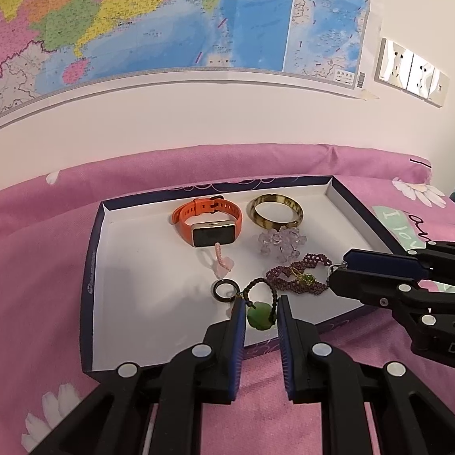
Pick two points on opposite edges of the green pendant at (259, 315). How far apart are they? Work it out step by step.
Physical size ≈ 1.5 cm
Endpoints: (258, 301), (260, 330)
Size in pixels = √((260 - 258)² + (330 - 301)²) = 29 px
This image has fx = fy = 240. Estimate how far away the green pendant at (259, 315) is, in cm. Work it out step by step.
Depth = focal length × physical size / size in pixels = 240 × 1.5 / 29 = 12.4 cm
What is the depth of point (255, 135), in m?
0.34
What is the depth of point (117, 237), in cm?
22.7
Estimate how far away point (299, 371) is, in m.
0.07
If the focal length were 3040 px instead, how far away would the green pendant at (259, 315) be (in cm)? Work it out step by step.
Depth = focal length × physical size / size in pixels = 3040 × 1.5 / 29 = 157.2 cm
